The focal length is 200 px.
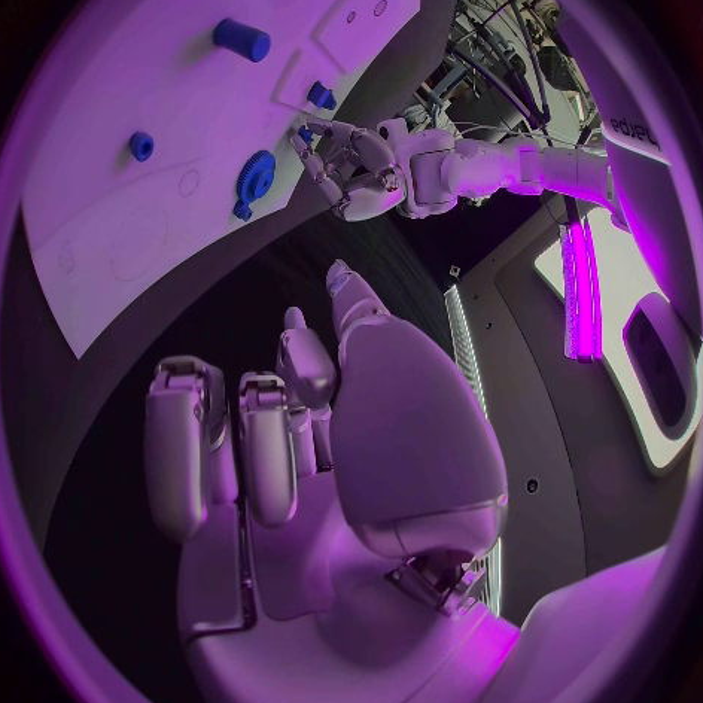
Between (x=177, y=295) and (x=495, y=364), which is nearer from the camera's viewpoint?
(x=177, y=295)

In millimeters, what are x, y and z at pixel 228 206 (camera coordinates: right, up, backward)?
(-155, 148, -200)

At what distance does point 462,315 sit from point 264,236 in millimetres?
2740

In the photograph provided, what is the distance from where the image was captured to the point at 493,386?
5.773 ft

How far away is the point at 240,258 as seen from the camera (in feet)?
1.182

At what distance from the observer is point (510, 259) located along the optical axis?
2169 millimetres

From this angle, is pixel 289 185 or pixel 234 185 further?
pixel 289 185

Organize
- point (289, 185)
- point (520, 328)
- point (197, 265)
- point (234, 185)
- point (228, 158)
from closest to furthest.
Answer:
point (228, 158) < point (234, 185) < point (197, 265) < point (289, 185) < point (520, 328)

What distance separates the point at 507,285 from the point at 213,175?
2.936m

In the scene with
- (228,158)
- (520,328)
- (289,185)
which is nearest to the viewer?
(228,158)

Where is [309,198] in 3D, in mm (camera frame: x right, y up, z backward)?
(-120, 350, -502)

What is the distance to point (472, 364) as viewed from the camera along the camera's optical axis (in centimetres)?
207.2

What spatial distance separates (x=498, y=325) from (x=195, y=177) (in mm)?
2652

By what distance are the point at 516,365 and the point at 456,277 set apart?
1668 mm

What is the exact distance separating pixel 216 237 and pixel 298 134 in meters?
0.155

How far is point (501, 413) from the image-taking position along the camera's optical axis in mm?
1588

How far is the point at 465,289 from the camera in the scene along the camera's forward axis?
265.9cm

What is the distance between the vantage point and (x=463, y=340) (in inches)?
91.63

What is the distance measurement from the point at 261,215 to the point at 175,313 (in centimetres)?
19.8

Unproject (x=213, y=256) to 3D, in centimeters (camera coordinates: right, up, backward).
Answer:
(-21.9, 12.1, -26.1)

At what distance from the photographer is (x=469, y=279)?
267.2 centimetres

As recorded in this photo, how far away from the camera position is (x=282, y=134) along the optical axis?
19.1 centimetres

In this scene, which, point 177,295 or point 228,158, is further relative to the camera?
point 177,295
